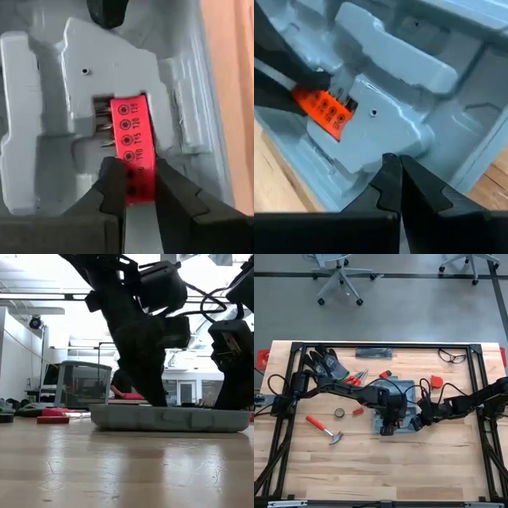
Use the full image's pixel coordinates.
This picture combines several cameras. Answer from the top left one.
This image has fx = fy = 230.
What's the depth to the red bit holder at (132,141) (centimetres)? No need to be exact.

Its depth is about 10 centimetres.

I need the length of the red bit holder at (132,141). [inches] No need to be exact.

My estimate is 2 inches.

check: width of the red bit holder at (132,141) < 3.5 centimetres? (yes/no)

yes

